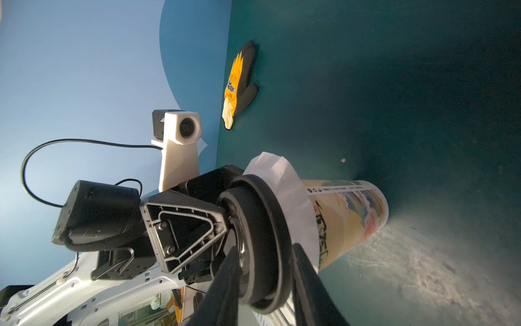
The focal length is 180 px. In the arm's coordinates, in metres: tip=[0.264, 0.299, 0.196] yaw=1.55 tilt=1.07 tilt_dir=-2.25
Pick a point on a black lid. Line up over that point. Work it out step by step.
Black lid: at (254, 226)
Going straight down, the gripper lands at: (318, 249)
Offset right in the picture ≈ -0.020 m
Offset up in the picture ≈ 0.014 m
Picture right, in the arm's axes = (cos(yaw), sin(yaw)) = (cos(1.55), sin(1.55)) = (0.021, 1.000)
Picture up, in the arm's axes = (-sin(yaw), cos(yaw)) = (-1.000, 0.021)
Move = offset right × picture right + offset up × picture up = -0.020 × (0.021, 1.000) + 0.014 × (-1.000, 0.021) = (-0.014, -0.020) m
Target = tip + move = (0.264, 0.299) + (-0.014, -0.020) = (0.250, 0.279) m
Distance to move = √((-0.014)² + (-0.020)²) = 0.024 m
Already lined up (within 0.02 m)? 0.024 ≥ 0.02, so no
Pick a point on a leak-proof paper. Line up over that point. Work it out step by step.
Leak-proof paper: at (295, 197)
Going straight down, the gripper lands at: (318, 249)
Offset right in the picture ≈ -0.010 m
Offset up in the picture ≈ 0.030 m
Picture right, in the arm's axes = (cos(yaw), sin(yaw)) = (cos(1.55), sin(1.55)) = (0.021, 1.000)
Picture up, in the arm's axes = (-sin(yaw), cos(yaw)) = (-1.000, 0.021)
Move = offset right × picture right + offset up × picture up = -0.010 × (0.021, 1.000) + 0.030 × (-1.000, 0.021) = (-0.030, -0.009) m
Target = tip + move = (0.264, 0.299) + (-0.030, -0.009) = (0.234, 0.290) m
Distance to move = √((-0.030)² + (-0.009)²) = 0.031 m
Already lined up (within 0.02 m)? 0.031 ≥ 0.02, so no
